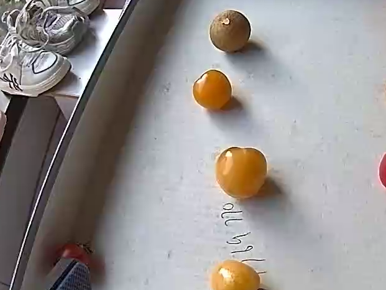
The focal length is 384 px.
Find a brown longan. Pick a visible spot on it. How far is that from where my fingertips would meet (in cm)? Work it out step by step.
Where the fingertips would meet: at (247, 251), depth ≈ 13.1 cm
Brown longan: at (230, 31), depth ≈ 22.7 cm
Forward = object depth - fingertip depth = 22.7 - 13.1 = 9.6 cm
Right of the fingertips ≈ -1.1 cm
Down from the fingertips ≈ -10.8 cm
Distance = √(forward² + right² + down²) = √(9.6² + (-1.1)² + (-10.8)²) = 14.5 cm
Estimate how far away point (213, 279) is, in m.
0.155
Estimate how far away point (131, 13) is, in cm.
23.6
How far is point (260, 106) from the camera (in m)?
0.219
